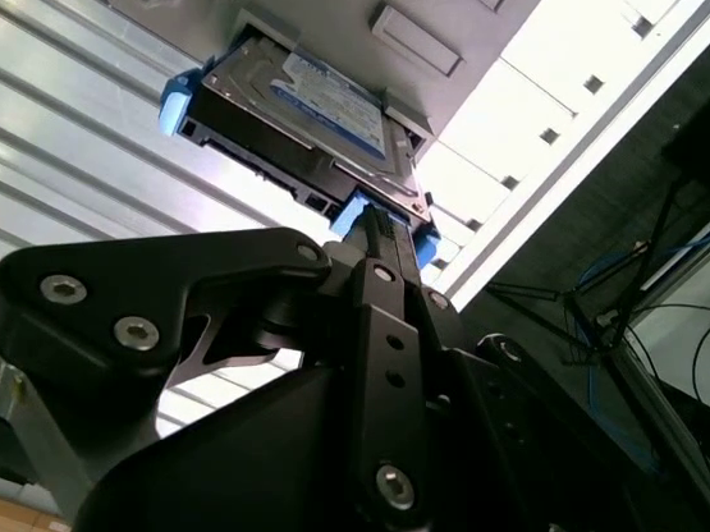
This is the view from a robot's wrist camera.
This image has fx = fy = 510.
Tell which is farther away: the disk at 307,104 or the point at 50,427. the disk at 307,104
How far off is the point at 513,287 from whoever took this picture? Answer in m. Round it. 1.35 metres
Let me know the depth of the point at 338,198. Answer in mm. 198 millimetres
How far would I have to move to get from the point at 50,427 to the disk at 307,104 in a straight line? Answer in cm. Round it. 18 centimetres
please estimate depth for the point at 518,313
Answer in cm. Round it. 141 centimetres
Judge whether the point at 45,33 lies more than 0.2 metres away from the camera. yes
